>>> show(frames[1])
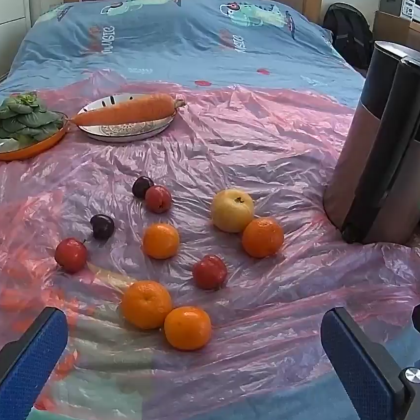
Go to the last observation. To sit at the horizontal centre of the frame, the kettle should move left.
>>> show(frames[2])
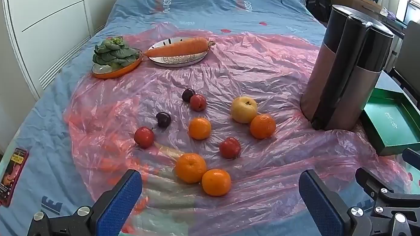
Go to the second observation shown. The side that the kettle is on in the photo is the right.
